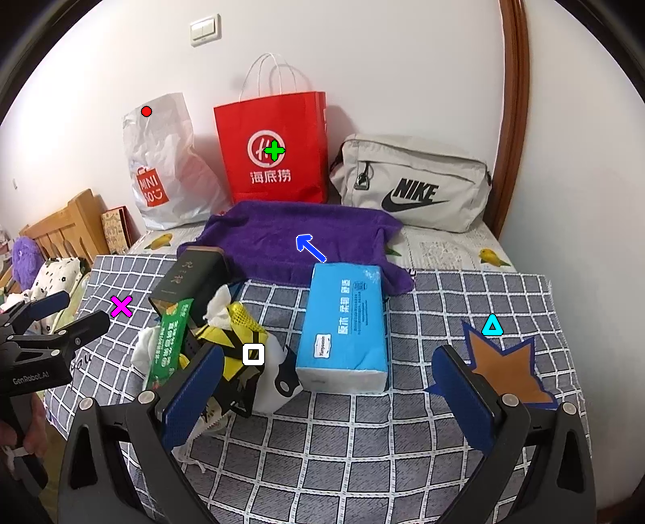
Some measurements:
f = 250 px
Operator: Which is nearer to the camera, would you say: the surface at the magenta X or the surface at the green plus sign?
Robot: The surface at the magenta X
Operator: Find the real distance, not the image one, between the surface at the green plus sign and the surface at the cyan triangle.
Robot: 51.7 cm
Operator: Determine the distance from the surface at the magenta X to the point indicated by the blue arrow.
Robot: 38.0 cm
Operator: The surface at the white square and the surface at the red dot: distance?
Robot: 51.8 cm
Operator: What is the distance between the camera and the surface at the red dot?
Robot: 32.1 cm
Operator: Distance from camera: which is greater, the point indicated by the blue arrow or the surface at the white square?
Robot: The point indicated by the blue arrow
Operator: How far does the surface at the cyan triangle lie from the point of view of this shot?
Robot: 30.4 cm
